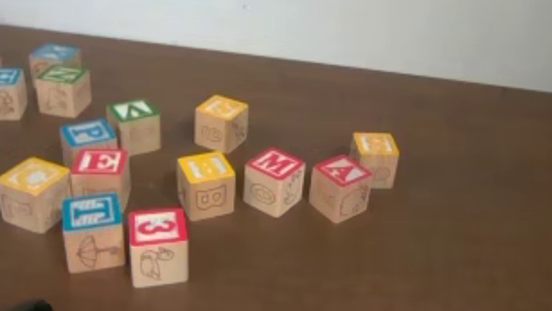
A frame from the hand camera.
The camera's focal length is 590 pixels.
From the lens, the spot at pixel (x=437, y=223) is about 16.0 in away.
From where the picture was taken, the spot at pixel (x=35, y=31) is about 24.9 in away.
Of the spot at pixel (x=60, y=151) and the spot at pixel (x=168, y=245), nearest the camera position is the spot at pixel (x=168, y=245).
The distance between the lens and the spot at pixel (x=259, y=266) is 14.2 in.
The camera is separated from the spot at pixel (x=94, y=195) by 13.8 in.
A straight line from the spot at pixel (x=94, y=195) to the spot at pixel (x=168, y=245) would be 2.2 in long.
